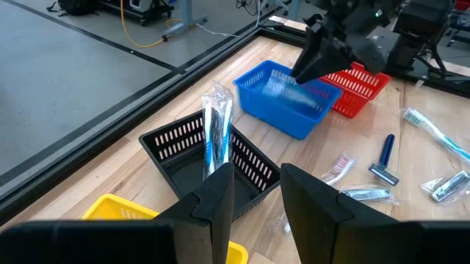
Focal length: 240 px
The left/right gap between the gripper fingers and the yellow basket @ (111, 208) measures 13.5 centimeters left.
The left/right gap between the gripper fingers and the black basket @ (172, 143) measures 10.0 centimeters left.
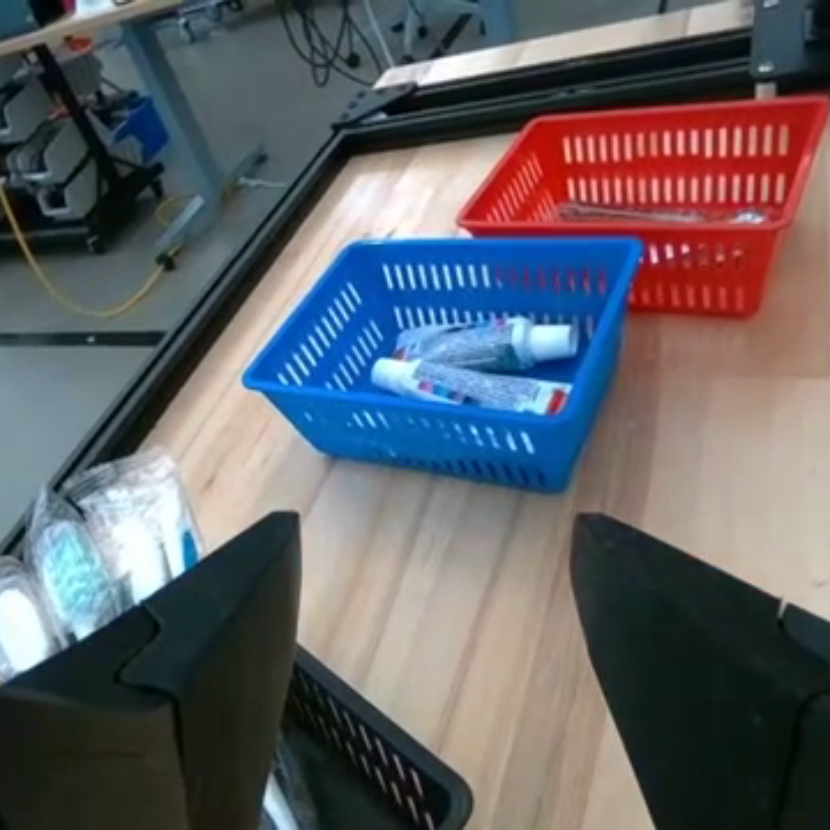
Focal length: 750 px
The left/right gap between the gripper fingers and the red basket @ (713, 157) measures 16.9 centimeters right.
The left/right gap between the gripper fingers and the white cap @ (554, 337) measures 7.3 centimeters right.
